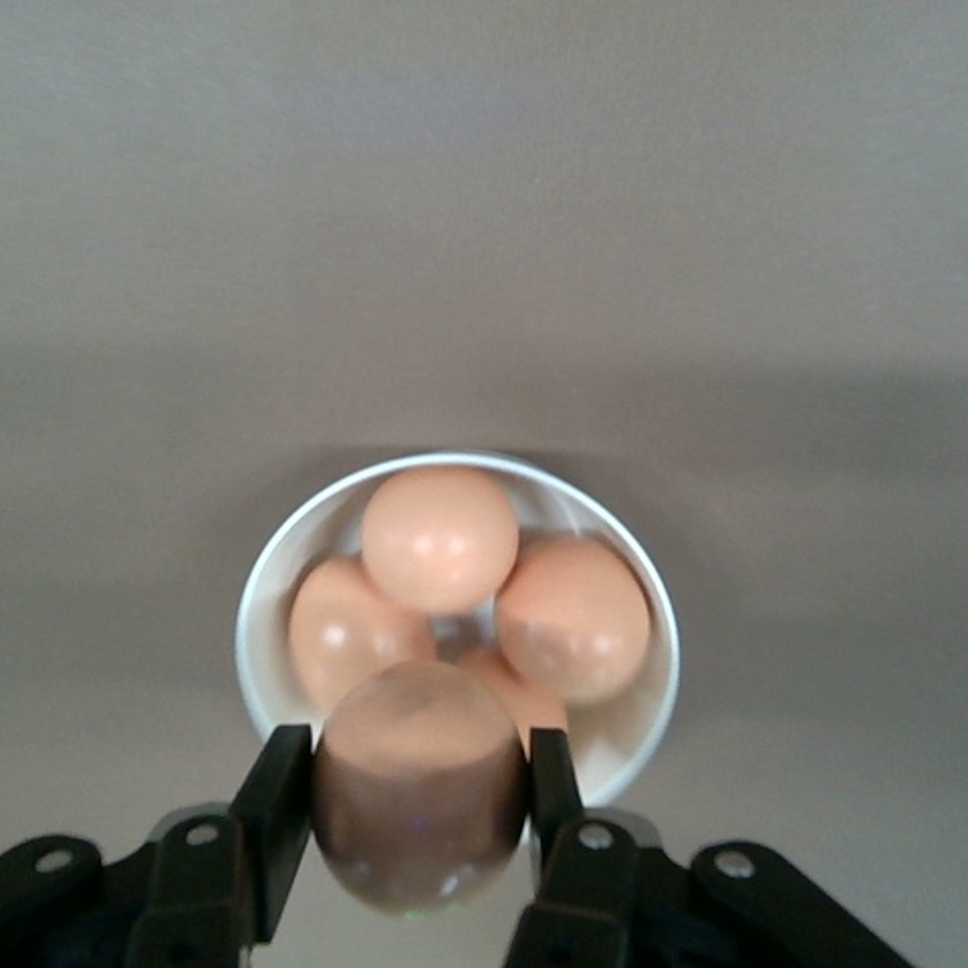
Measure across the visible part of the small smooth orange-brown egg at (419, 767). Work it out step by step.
Actual size ≈ 4.7 cm
Endpoints: (419, 662), (419, 910)
Apparent size = 910 − 662 = 248 px
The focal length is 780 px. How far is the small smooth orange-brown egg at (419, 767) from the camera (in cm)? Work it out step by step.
Depth = focal length × actual size / apparent size = 780 × 4.7 / 248 = 14.8 cm
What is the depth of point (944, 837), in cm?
27.5
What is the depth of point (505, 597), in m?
0.213
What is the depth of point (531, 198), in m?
0.215
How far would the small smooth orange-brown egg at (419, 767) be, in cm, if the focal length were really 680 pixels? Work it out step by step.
Depth = focal length × actual size / apparent size = 680 × 4.7 / 248 = 12.9 cm
